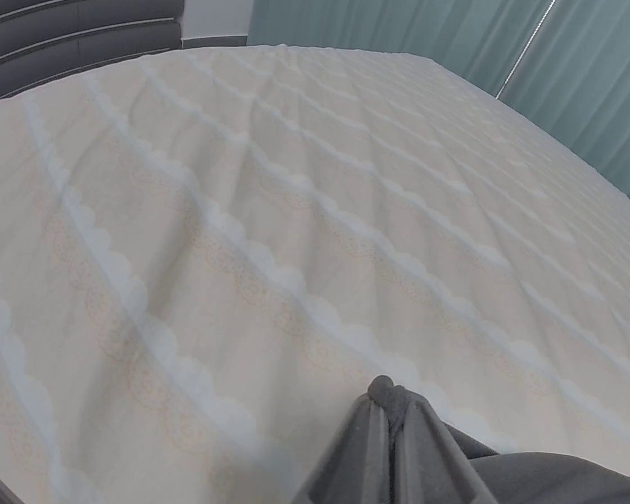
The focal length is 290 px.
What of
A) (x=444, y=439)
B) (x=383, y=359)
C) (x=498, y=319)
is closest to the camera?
(x=444, y=439)

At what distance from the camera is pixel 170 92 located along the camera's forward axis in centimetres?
31.3

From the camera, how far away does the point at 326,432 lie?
13.2 centimetres

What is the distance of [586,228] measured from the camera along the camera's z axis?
1.137 feet

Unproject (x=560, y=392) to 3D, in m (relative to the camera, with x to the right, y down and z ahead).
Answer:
(0.177, 0.111, 0.156)

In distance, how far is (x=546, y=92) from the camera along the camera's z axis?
2.912ft

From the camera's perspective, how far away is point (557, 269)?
0.251 m

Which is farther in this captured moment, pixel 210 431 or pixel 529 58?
pixel 529 58

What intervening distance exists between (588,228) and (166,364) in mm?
579

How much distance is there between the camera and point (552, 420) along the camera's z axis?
0.142m

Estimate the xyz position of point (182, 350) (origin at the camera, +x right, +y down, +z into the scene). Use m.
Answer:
(-0.070, 0.050, 0.146)

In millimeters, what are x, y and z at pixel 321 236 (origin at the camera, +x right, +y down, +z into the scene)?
(4, -11, 212)

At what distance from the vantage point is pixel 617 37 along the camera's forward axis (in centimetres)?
56.9

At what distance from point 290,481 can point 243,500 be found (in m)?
0.023

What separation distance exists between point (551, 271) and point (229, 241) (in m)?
0.312

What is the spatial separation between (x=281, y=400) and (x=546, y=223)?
383mm

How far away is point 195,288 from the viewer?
16.9cm

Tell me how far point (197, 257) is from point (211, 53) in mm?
407

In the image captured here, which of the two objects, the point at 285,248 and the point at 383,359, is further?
the point at 285,248

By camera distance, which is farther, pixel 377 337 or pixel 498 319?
pixel 498 319

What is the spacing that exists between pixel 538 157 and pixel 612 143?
2.773 ft

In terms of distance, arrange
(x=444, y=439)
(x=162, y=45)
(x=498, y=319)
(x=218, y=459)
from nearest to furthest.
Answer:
(x=444, y=439)
(x=218, y=459)
(x=498, y=319)
(x=162, y=45)

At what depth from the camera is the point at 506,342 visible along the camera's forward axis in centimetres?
18.0
